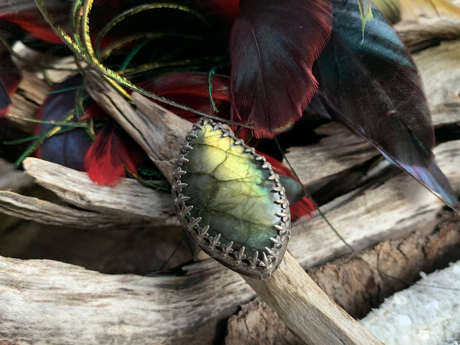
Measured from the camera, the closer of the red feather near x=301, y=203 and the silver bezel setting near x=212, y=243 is the silver bezel setting.
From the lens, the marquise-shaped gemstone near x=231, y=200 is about 83 mm away.
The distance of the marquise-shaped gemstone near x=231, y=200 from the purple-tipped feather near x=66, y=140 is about 46 mm.
